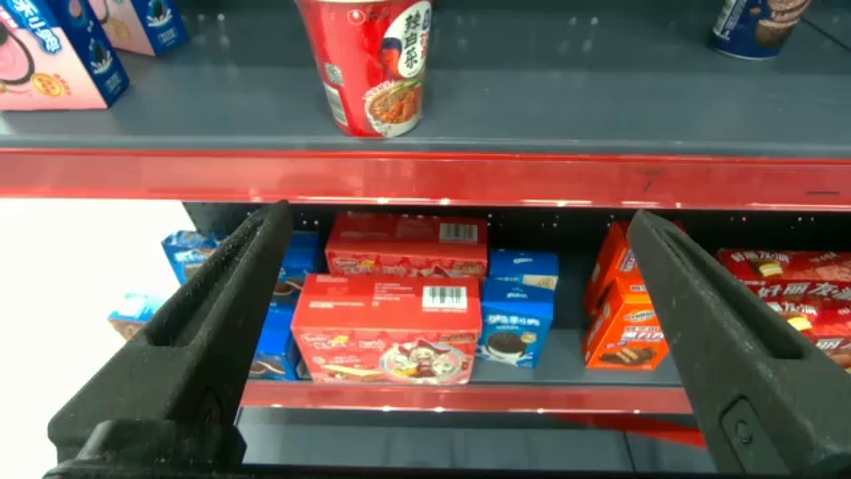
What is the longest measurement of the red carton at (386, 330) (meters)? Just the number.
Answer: 0.222
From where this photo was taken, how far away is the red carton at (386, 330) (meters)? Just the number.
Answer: 0.517
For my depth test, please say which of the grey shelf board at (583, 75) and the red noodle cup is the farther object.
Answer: grey shelf board
